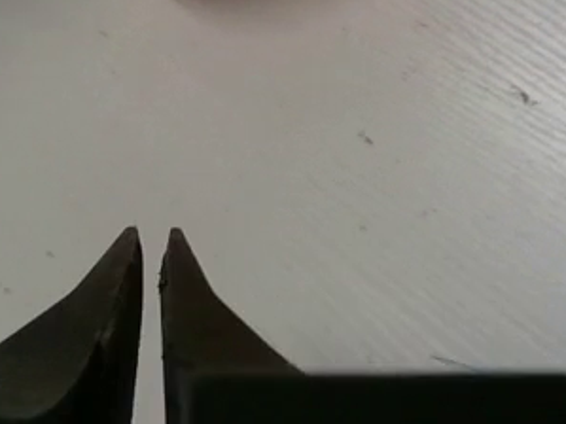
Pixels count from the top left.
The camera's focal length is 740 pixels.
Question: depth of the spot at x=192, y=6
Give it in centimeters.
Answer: 36.1

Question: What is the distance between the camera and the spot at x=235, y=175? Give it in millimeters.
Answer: 338

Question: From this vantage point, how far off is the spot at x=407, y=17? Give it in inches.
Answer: 12.3

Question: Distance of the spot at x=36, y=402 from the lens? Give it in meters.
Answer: 0.065

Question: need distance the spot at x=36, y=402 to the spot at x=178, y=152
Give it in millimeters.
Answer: 293

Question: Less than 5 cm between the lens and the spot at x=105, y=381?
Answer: no

